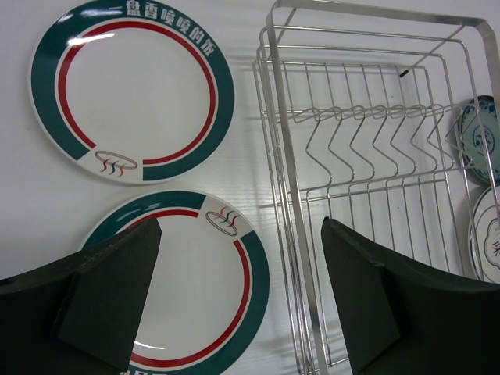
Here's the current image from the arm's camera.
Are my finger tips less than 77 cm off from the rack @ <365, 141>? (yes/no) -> yes
